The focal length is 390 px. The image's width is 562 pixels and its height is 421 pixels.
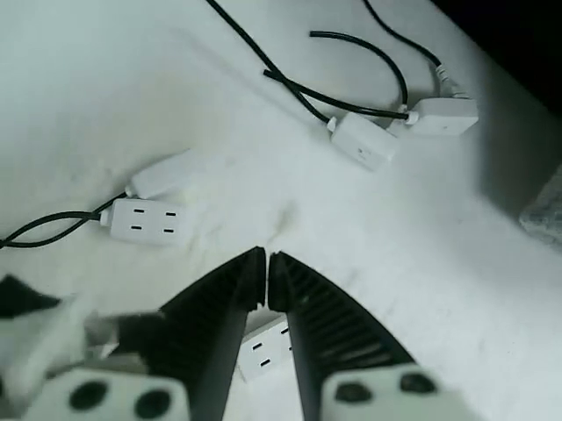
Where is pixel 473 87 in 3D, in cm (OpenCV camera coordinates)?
(16.2, -10.8, 34.8)

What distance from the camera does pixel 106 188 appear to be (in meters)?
0.294

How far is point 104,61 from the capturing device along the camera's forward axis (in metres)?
0.314

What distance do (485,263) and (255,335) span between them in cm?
18.8

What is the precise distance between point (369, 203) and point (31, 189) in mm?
252

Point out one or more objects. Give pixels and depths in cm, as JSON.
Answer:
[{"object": "white outlet block", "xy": [262, 345], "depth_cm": 28.2}]

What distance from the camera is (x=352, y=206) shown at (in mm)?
312

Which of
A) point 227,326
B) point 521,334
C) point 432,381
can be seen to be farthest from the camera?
point 521,334

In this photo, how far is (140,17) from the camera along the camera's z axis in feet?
1.067

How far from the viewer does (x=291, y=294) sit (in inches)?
4.41

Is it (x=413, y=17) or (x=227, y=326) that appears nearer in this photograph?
(x=227, y=326)

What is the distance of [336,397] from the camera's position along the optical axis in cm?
7.5

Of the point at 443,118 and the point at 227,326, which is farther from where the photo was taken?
the point at 443,118

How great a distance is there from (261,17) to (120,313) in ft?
0.858

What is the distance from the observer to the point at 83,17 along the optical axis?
0.320m

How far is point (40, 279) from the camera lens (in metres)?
0.276

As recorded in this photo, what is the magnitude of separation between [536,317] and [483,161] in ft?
0.429

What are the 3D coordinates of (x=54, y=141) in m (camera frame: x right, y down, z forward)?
(-0.175, -0.052, 0.296)
